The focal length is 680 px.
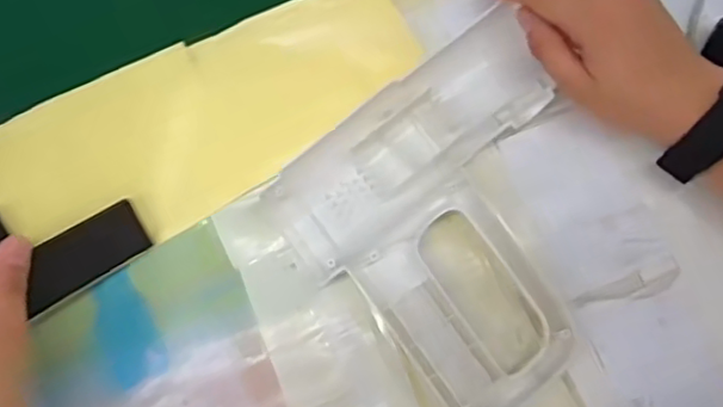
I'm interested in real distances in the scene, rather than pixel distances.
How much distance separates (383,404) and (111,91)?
0.23 meters

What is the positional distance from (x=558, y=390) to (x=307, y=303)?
15.1 centimetres

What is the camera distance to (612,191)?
400mm

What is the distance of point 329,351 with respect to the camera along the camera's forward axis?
0.39 m

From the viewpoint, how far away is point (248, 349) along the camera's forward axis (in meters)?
0.40

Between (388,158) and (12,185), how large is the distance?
7.81 inches

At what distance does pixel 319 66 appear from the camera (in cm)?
42.4

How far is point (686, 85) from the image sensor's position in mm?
358

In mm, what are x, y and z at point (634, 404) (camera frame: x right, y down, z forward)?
(154, 113, 379)

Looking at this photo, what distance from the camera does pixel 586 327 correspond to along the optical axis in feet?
1.27

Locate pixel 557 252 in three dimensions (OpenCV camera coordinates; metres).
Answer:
(0.116, 0.029, 0.397)

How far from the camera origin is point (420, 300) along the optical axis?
0.38 meters

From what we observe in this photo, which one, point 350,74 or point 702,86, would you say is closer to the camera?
point 702,86

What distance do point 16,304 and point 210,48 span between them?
0.577 ft

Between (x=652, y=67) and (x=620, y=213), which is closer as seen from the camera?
(x=652, y=67)

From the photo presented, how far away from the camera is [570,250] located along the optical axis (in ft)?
1.30

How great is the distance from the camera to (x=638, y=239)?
1.304 ft

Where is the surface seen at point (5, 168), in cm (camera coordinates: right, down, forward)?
(-17.8, -1.8, 35.6)

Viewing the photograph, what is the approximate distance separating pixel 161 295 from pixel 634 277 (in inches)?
10.85

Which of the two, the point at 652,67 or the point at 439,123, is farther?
the point at 439,123

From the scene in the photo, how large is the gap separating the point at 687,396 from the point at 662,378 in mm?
18
